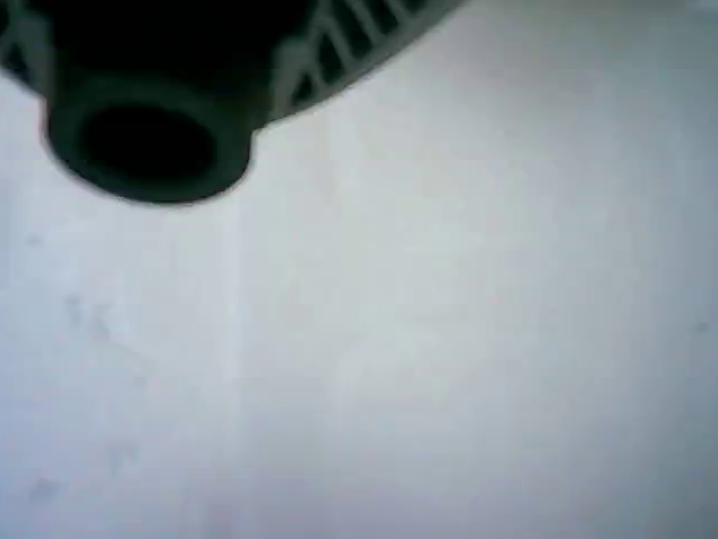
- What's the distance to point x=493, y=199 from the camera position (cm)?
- approximately 20.9cm
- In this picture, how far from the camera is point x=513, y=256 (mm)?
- approximately 217mm
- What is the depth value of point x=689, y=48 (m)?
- approximately 0.190m
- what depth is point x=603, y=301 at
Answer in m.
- approximately 0.225m
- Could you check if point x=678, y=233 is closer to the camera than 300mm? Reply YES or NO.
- YES
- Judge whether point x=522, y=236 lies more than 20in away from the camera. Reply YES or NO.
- NO
